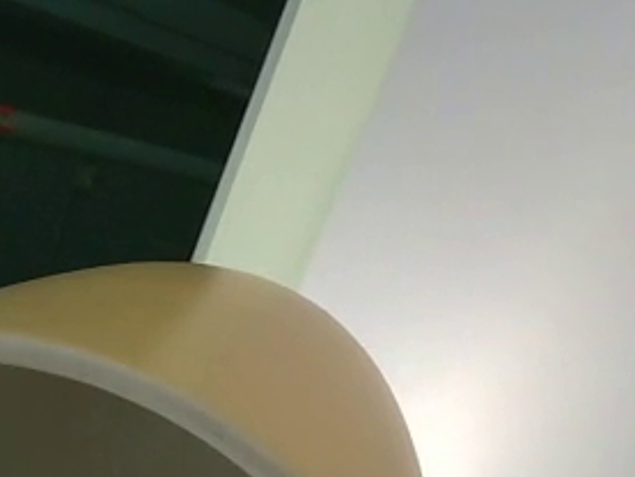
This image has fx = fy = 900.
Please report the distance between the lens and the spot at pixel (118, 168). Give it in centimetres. Roughly 267.7 centimetres
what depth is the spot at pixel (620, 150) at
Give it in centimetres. Roughly 73.5 centimetres
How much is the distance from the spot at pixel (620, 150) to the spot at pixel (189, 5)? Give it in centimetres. Roughly 190.2 centimetres
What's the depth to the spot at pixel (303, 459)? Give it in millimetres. Roughly 80 millimetres
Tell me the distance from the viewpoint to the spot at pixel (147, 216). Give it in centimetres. Roughly 282.6 centimetres
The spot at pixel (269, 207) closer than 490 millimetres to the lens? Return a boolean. False
